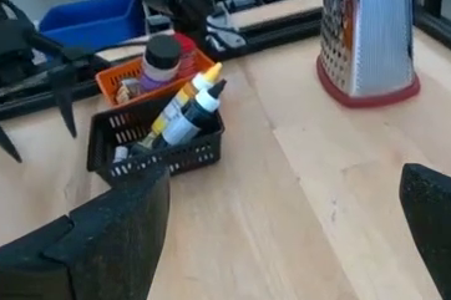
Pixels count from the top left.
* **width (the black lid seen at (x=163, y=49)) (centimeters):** 4.4
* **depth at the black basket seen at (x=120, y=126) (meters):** 0.532
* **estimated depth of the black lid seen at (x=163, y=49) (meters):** 0.524
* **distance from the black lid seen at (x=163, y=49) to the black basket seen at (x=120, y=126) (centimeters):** 11.6
